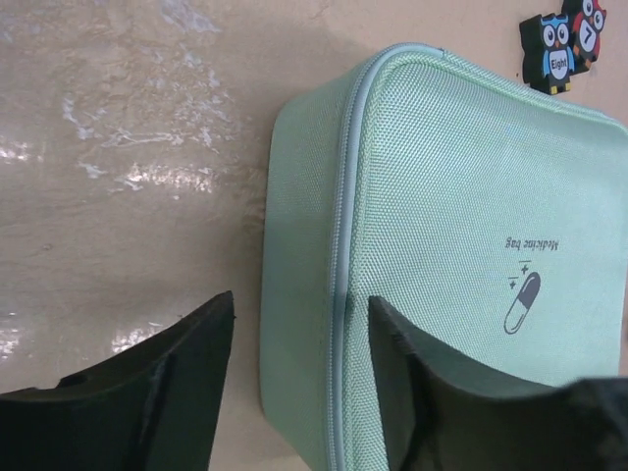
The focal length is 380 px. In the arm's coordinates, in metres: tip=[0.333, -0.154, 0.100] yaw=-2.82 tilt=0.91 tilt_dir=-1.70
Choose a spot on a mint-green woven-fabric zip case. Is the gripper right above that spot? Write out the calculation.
Mint-green woven-fabric zip case: at (442, 188)
Spot straight below the gripper: (231, 273)
Offset right in the picture: about 0.073 m
Offset up in the picture: about 0.045 m
Picture right, in the arm's axes = (cos(yaw), sin(yaw)) = (cos(-2.82), sin(-2.82)) = (-0.949, -0.316)
Picture up, in the arm's axes = (-sin(yaw), cos(yaw)) = (0.316, -0.949)
Move = offset right * picture right + offset up * picture up = 0.073 * (-0.949, -0.316) + 0.045 * (0.316, -0.949) = (-0.055, -0.066) m
Target = tip + move = (0.333, -0.154) + (-0.055, -0.066) = (0.278, -0.220) m
Distance to move = sqrt((-0.055)^2 + (-0.066)^2) = 0.086 m
Lined up (within 0.02 m)? 0.086 >= 0.02, so no
